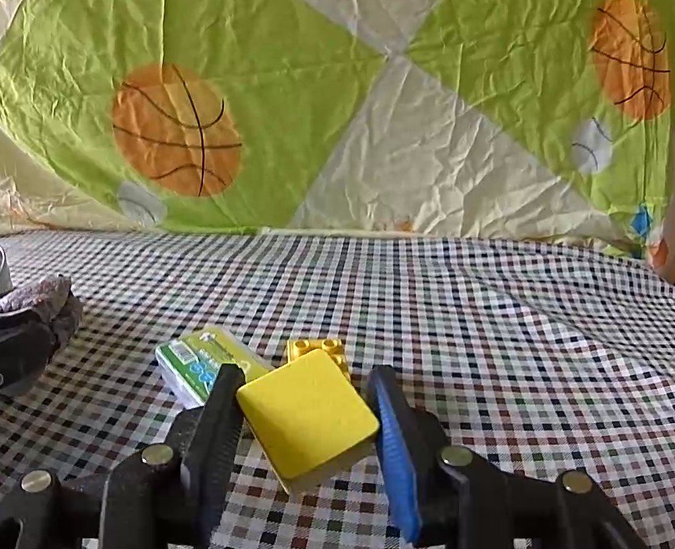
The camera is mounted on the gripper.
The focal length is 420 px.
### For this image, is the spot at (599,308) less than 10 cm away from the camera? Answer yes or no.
No.

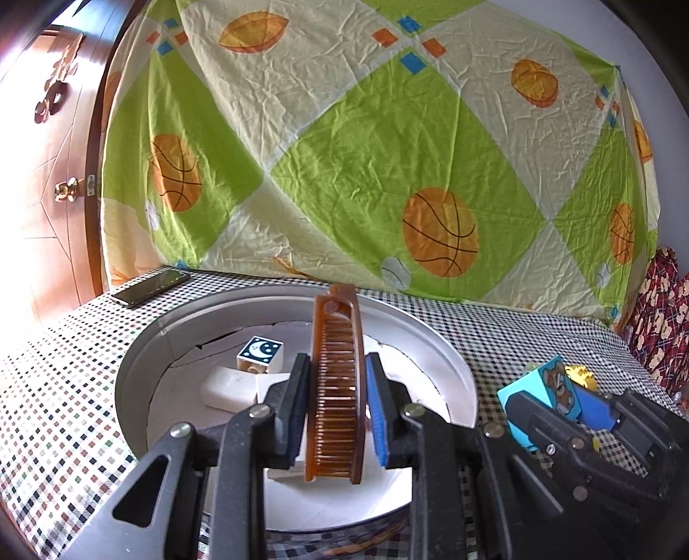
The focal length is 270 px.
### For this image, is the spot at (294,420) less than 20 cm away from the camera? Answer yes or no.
Yes.

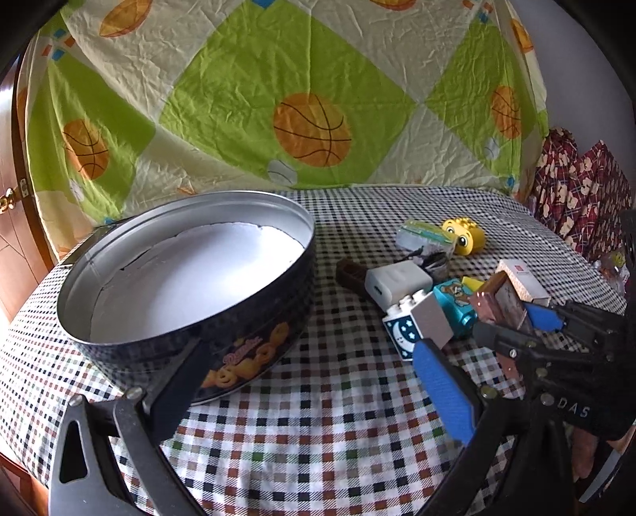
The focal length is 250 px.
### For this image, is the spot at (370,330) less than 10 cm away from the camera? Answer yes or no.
No.

